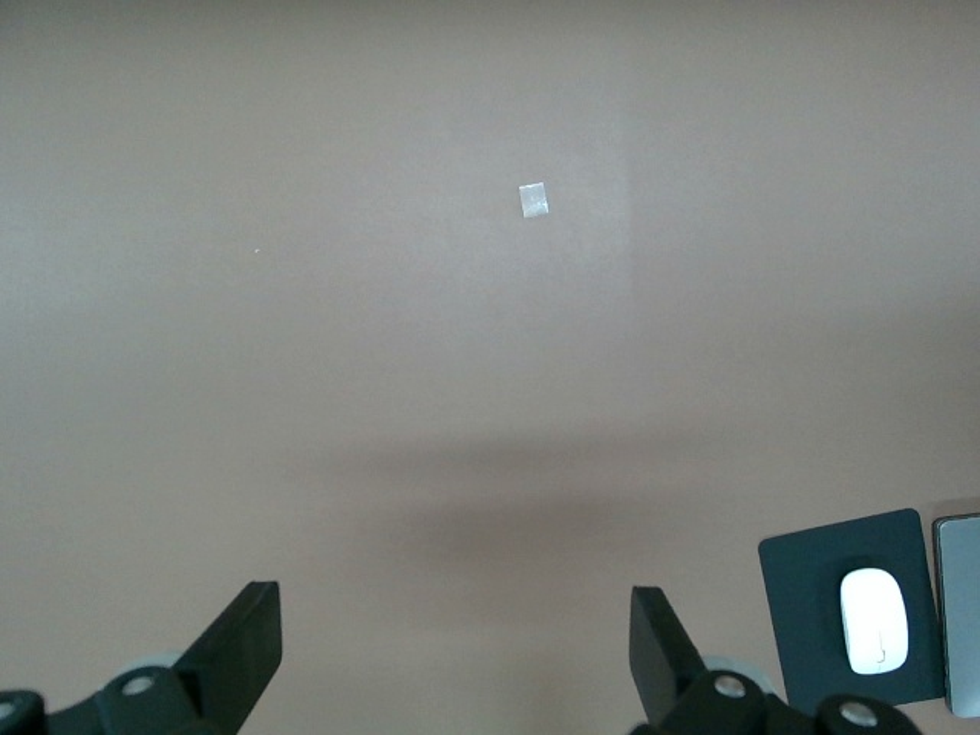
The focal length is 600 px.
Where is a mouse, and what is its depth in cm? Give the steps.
Position in the image: (873, 619)
Endpoints: (867, 569), (881, 672)
Span in the image = √((881 - 867)² + (672 - 569)²) = 104 px
Real span ≈ 10.7 cm
Distance = focal length · real span / span in the image = 600 · 10.7 / 104 = 61.7 cm
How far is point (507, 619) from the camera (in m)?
0.620
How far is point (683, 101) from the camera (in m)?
0.556
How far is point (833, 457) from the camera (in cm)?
58.7
